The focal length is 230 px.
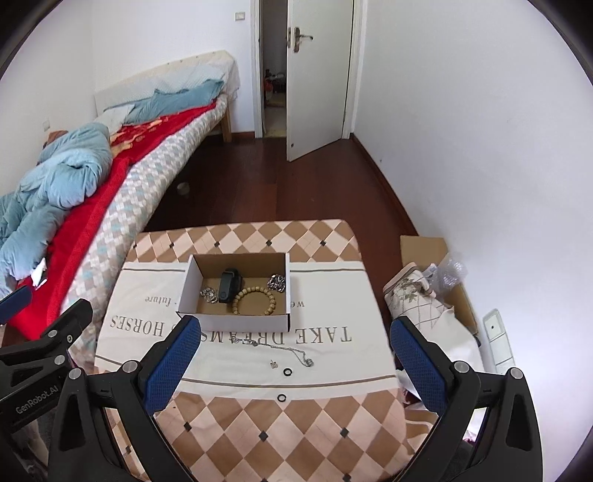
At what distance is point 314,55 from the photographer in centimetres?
117.8

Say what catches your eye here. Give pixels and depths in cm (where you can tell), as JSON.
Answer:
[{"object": "white cardboard box", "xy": [237, 322], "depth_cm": 33.6}, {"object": "thin silver chain necklace", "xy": [309, 363]}]

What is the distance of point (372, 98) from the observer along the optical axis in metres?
1.451

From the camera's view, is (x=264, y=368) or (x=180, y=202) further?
(x=180, y=202)

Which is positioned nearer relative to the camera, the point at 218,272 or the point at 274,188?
the point at 218,272

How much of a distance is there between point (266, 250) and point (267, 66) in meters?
4.712

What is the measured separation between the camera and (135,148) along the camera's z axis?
0.886 metres

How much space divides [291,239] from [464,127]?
82.8cm

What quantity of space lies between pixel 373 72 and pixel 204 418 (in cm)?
210.0

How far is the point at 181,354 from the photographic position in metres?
0.083

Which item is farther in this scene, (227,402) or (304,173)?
(304,173)

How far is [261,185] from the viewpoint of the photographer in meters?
1.471

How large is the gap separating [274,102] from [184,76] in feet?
6.625

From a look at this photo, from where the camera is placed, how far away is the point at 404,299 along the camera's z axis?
0.692 meters

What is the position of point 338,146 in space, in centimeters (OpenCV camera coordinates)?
(40.1, -98.1, 194.8)

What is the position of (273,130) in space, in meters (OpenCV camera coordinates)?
(-0.230, -1.298, 2.200)

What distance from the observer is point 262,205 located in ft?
4.361

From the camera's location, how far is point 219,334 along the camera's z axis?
0.369 metres
